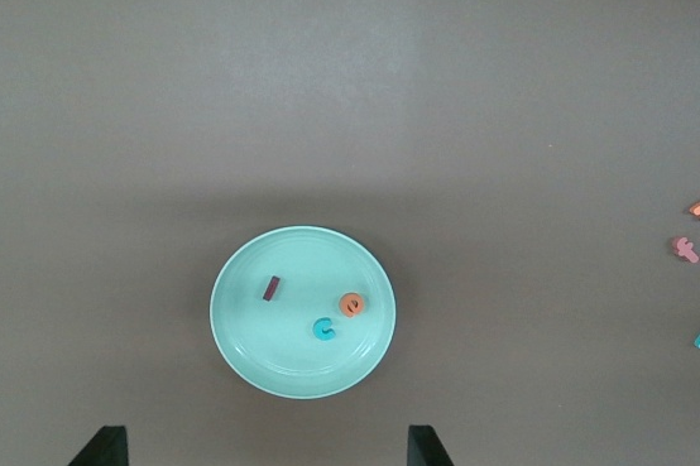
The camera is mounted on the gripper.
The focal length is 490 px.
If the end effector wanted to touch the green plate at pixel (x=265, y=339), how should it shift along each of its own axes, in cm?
left by 2.8 / down by 6.8 / forward by 38.3
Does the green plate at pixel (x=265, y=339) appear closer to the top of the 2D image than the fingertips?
Yes
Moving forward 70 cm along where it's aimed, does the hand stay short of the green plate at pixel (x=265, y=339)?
No
